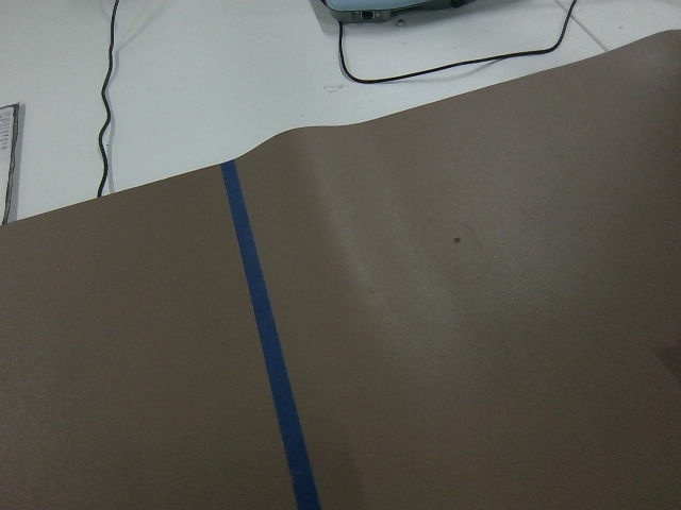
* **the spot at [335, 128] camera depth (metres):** 0.352
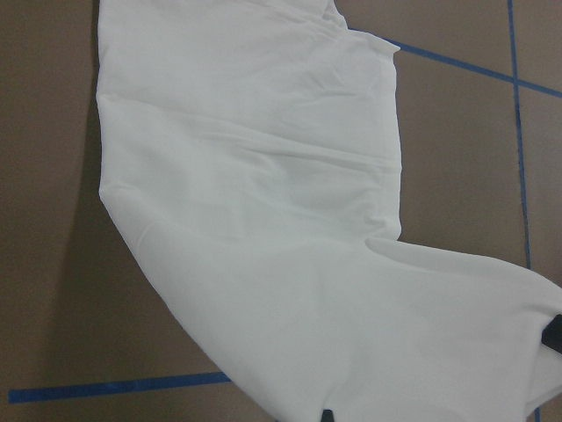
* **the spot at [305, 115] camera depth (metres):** 0.465
